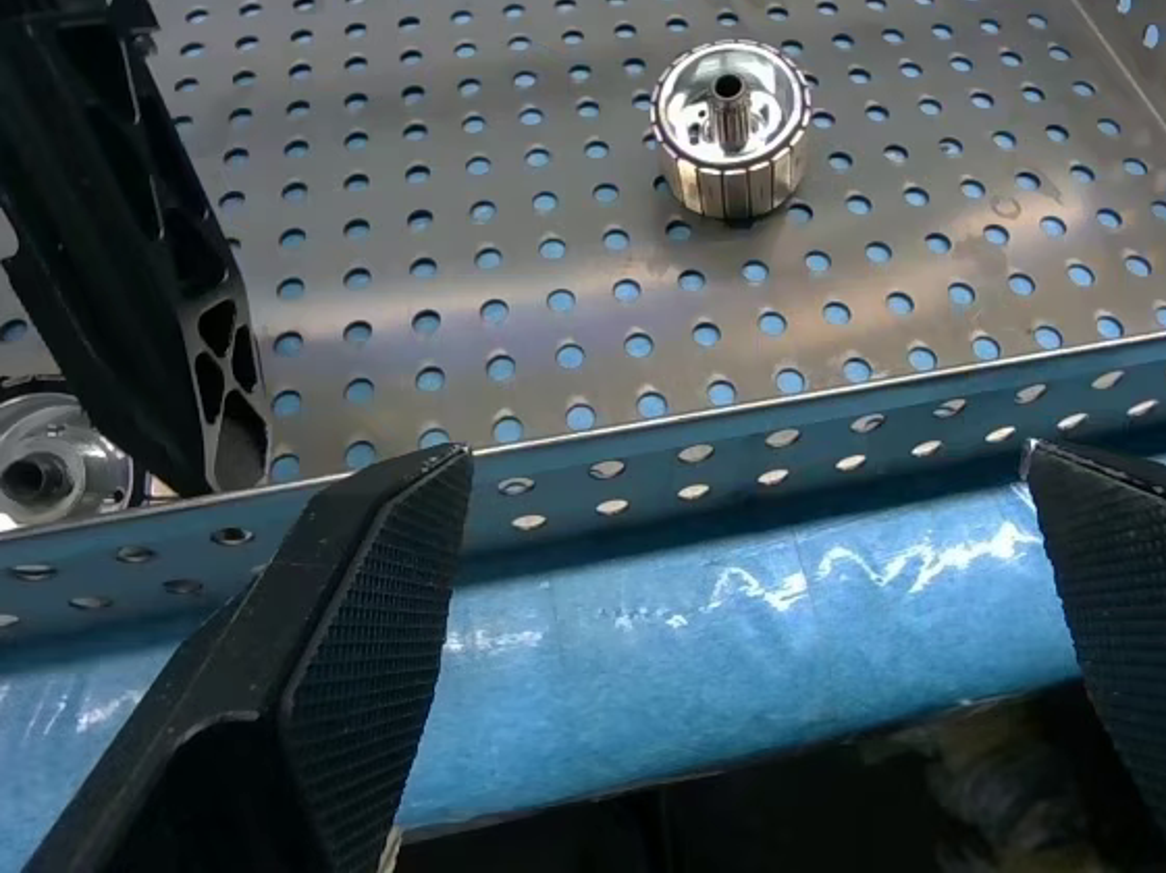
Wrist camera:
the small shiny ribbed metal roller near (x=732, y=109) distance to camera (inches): 7
